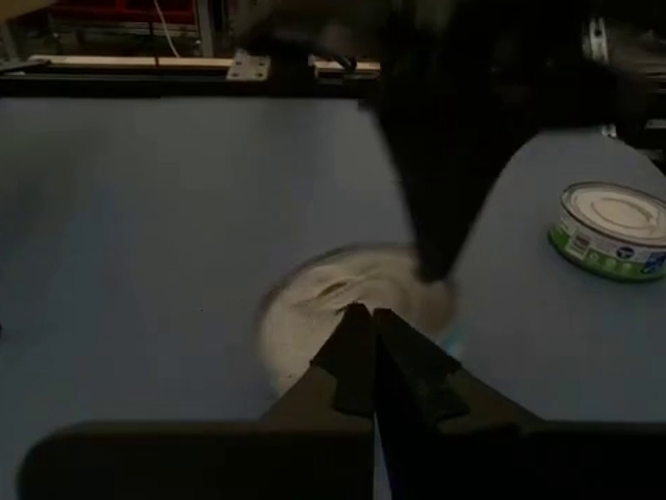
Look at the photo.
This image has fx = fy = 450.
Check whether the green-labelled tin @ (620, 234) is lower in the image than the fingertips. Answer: no
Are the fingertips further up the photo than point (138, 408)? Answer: yes
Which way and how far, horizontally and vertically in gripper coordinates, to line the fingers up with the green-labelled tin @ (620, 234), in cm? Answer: right: 17.5 cm and down: 3.3 cm
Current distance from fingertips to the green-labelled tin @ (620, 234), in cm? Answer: about 25.7 cm
